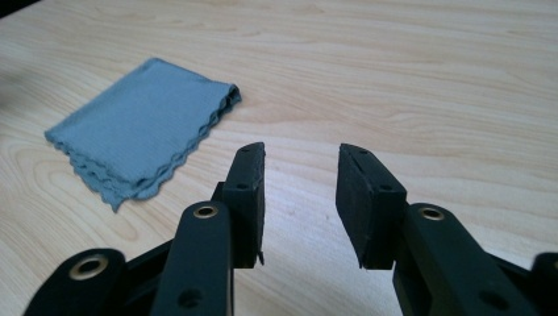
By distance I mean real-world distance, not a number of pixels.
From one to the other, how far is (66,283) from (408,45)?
280mm

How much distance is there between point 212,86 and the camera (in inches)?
9.49

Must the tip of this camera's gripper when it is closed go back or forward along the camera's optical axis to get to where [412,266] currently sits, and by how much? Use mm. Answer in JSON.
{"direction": "back", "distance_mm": 44}

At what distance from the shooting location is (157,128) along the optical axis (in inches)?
8.72

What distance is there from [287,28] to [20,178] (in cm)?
27.0

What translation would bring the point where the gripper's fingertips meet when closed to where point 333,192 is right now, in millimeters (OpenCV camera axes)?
(23, 14, 53)

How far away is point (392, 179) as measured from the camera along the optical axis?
0.08 meters

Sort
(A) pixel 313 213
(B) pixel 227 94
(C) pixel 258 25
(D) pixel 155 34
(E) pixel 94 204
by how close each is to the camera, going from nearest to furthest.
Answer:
(A) pixel 313 213 < (E) pixel 94 204 < (B) pixel 227 94 < (C) pixel 258 25 < (D) pixel 155 34

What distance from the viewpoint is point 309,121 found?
206 mm

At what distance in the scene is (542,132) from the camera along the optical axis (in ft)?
0.56

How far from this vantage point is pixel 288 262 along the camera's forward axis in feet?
0.47

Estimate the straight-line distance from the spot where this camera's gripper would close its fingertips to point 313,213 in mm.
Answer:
53

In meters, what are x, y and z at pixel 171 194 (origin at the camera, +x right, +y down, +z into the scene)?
(-0.068, 0.023, 0.181)

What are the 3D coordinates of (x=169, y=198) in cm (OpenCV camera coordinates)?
(-6.9, 2.5, 18.0)

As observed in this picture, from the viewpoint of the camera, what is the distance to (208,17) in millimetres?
351

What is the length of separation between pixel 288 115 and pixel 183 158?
82 mm

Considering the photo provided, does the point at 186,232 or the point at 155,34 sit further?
the point at 155,34

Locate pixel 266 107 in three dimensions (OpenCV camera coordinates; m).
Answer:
(-0.009, -0.039, 0.224)

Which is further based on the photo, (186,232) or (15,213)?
(15,213)

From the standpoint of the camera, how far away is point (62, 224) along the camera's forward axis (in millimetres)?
179

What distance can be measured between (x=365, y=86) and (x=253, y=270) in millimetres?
160

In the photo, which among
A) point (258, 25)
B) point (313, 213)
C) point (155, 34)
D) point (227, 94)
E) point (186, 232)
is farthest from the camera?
point (155, 34)

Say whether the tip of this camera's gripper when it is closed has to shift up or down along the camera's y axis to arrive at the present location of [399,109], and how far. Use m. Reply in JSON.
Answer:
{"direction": "up", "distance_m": 0.040}

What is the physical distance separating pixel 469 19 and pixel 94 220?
35.0cm

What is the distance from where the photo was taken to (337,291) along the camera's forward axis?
131 mm

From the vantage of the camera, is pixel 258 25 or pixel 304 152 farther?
pixel 258 25

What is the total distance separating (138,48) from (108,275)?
1.092 feet
